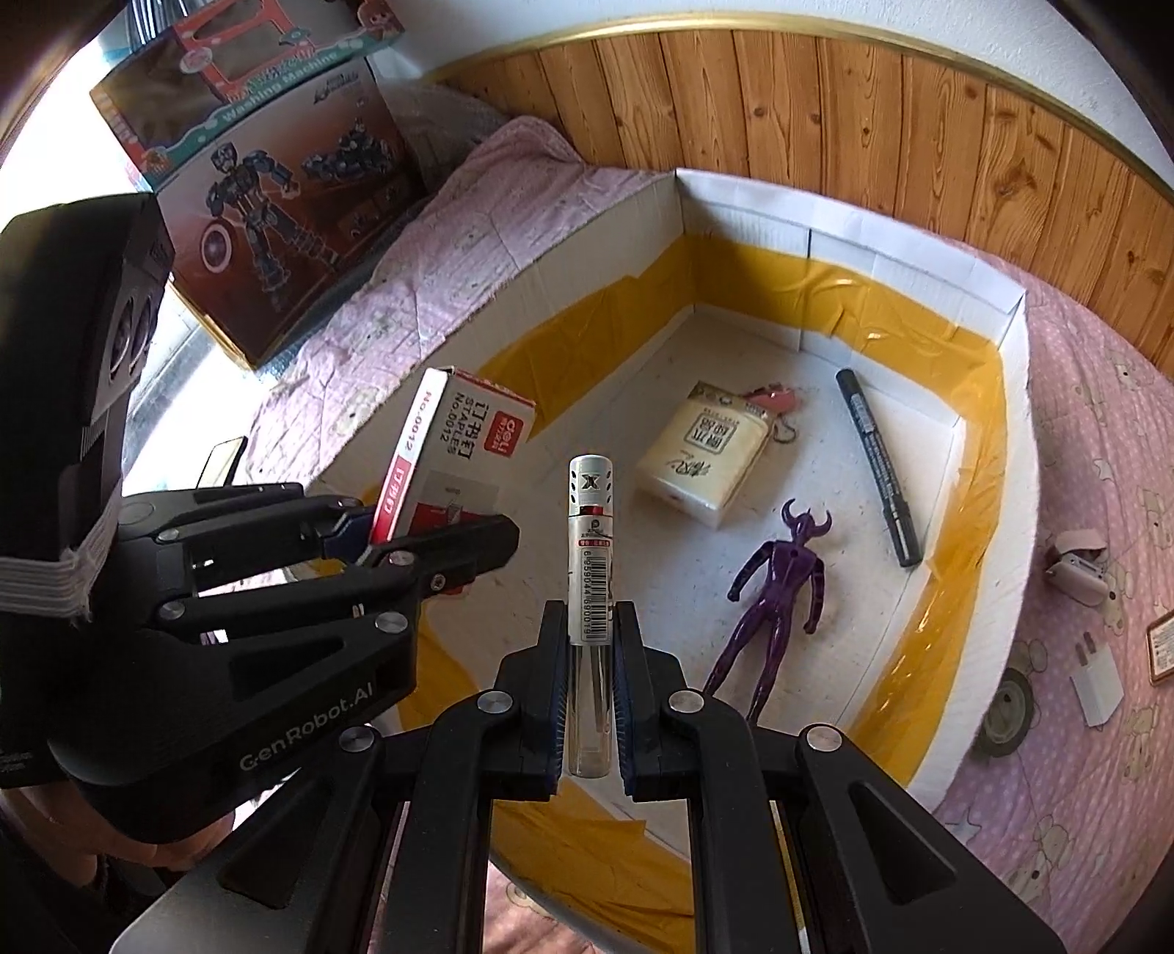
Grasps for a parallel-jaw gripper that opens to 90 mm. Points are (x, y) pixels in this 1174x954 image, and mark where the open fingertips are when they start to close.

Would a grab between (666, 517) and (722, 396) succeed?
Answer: Yes

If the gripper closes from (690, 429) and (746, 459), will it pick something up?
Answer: No

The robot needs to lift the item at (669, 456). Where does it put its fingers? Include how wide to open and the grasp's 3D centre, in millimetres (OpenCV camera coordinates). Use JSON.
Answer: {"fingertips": [[653, 432], [766, 487]], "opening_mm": 75, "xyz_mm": [69, -23, 251]}

